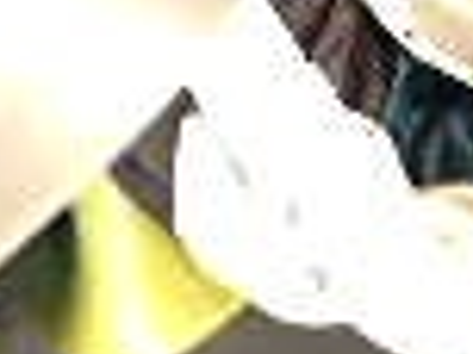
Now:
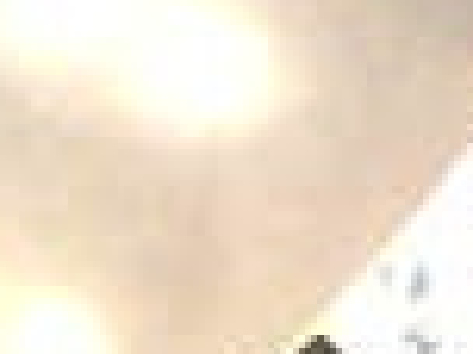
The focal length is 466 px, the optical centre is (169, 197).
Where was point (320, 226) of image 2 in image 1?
[41, 101]
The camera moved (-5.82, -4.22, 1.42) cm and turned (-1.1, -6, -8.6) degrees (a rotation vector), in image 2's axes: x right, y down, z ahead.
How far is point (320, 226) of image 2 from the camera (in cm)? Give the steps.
Same point in image 1: (41, 101)
Lens distortion: small
With the camera's turn undone = (41, 101) rotated by (1.1, 6, 8.6) degrees = (108, 80)
Disparity in x = 108 - 320 = -212 px
Pixels from centre = 108 - 169 = -61 px
Depth = (focal length * move right - pixels from centre * move ahead) / disparity = (466 * (-5.82) - (-61) * 1.42) / (-212) = (-2712.12 - (-86.62)) / (-212) = -2625.5 / (-212) = 12.4 cm
